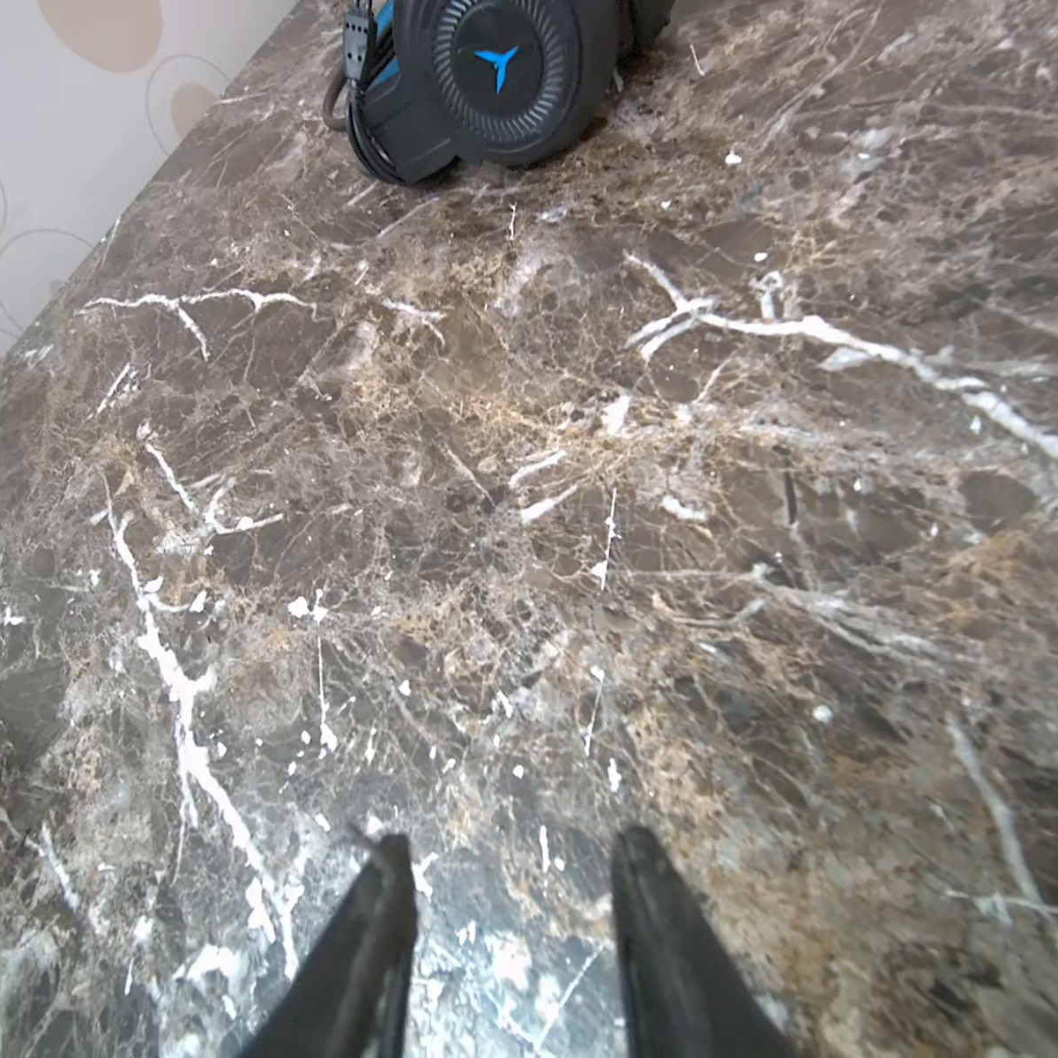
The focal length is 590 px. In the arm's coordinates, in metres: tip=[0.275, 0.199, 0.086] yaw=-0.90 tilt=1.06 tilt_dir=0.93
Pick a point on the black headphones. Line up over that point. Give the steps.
Black headphones: at (478, 78)
Spot straight below the gripper: (631, 873)
Offset right in the image ≈ -0.021 m
Offset up in the image ≈ 0.284 m
Image right, in the arm's axes = (cos(yaw), sin(yaw)) = (cos(-0.90), sin(-0.90)) = (0.622, -0.783)
Image up, in the arm's axes = (-sin(yaw), cos(yaw)) = (0.783, 0.622)
Move = offset right × image right + offset up × image up = -0.021 × (0.622, -0.783) + 0.284 × (0.783, 0.622) = (0.209, 0.193) m
Target = tip + move = (0.275, 0.199) + (0.209, 0.193) = (0.484, 0.392) m
Length of the move = √(0.209² + 0.193²) = 0.284 m
Lined up to begin with (within 0.02 m)? 0.284 ≥ 0.02, so no
